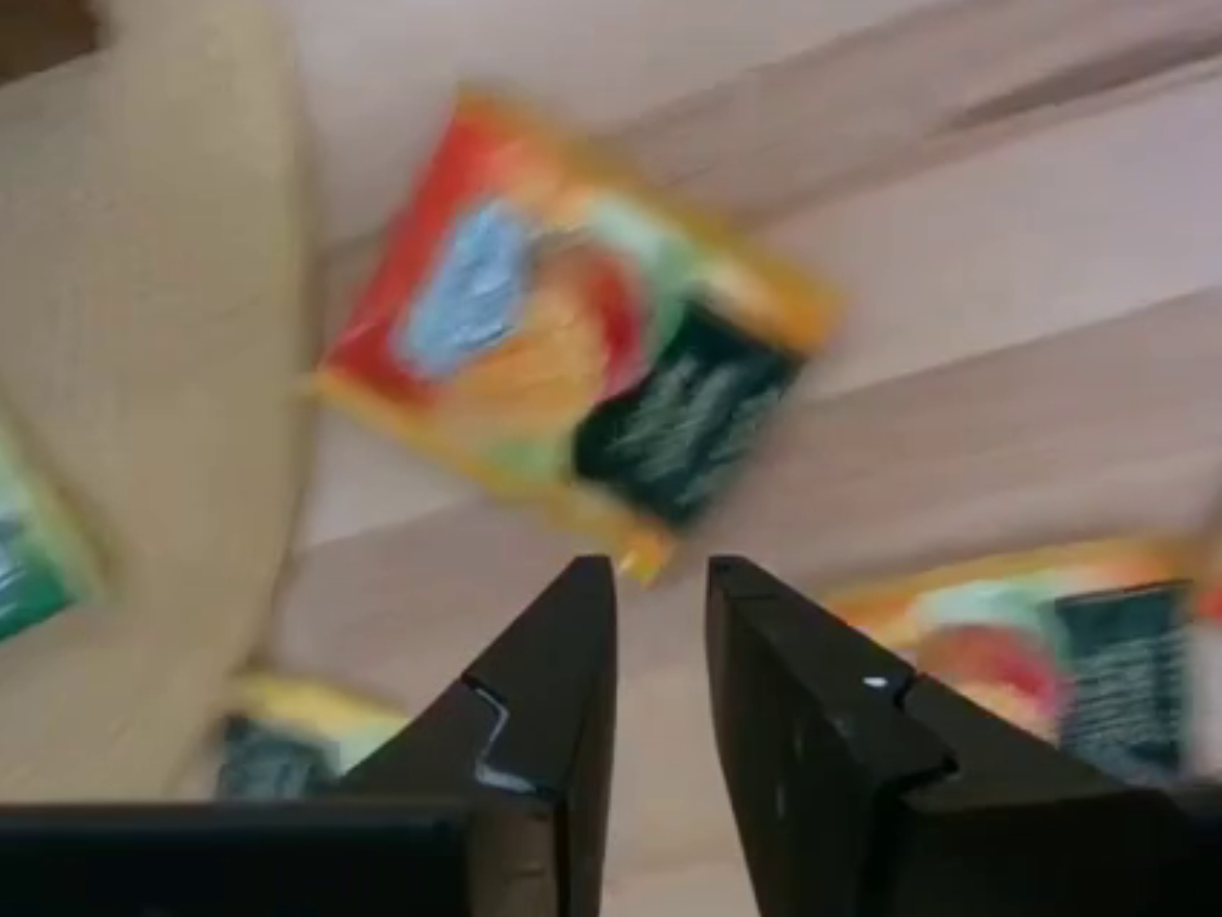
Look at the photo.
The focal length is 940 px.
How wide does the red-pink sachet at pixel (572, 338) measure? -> Best guess: 77 millimeters.
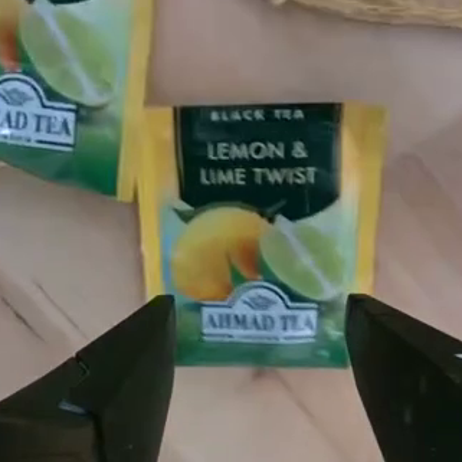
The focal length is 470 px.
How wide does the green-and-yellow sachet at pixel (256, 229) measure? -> Best guess: 64 millimeters.
